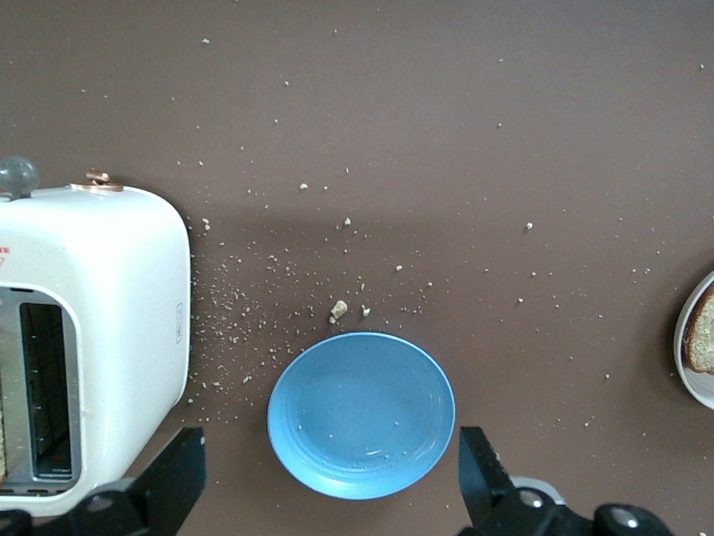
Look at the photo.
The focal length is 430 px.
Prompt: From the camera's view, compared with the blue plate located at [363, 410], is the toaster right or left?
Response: left

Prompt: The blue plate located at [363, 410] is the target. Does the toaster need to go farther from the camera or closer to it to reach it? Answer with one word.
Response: farther

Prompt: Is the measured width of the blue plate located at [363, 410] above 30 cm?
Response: no

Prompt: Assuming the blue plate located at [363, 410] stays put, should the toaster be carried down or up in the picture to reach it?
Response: down

